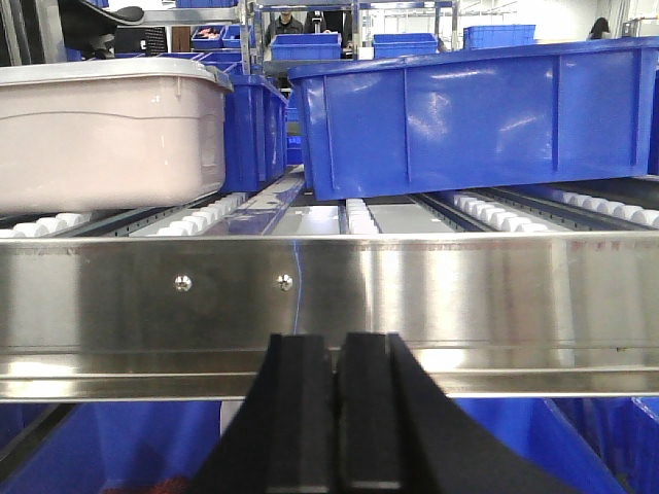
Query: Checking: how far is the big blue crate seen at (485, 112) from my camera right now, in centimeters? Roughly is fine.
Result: 63 centimeters from the camera.
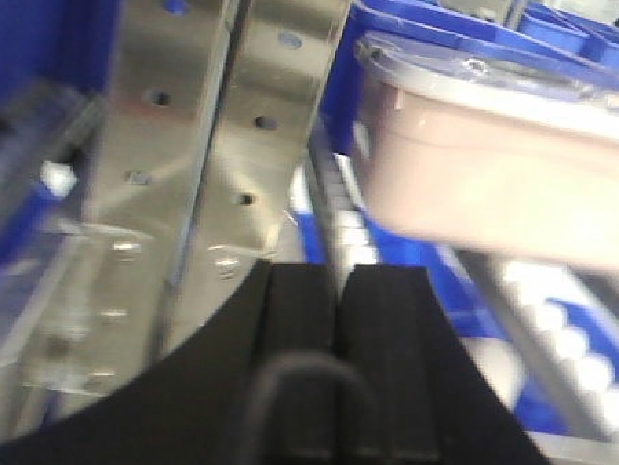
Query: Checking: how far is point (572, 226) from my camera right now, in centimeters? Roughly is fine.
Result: 57 centimeters from the camera.
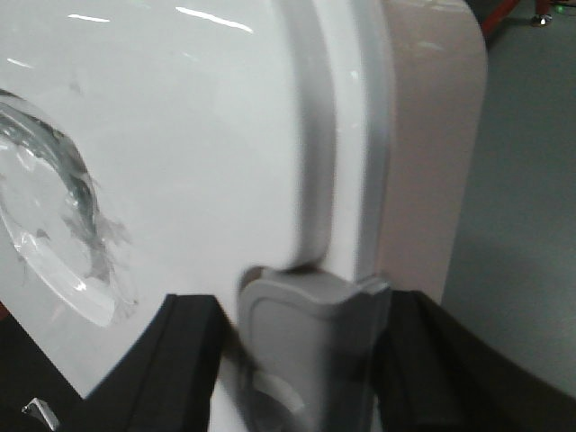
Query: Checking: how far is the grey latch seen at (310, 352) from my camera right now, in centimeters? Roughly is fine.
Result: 10 centimeters from the camera.
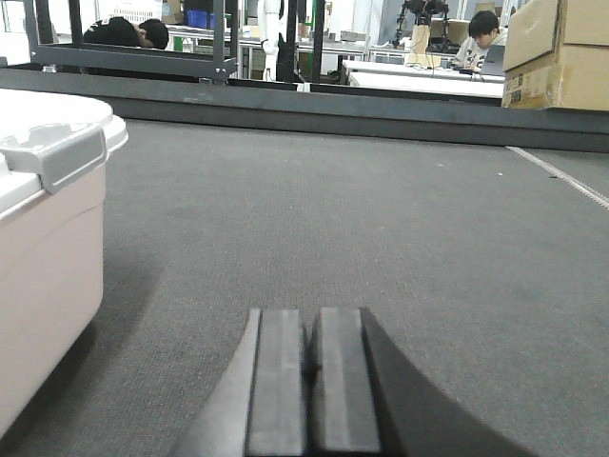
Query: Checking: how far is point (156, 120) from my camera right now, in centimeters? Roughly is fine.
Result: 101 centimeters from the camera.
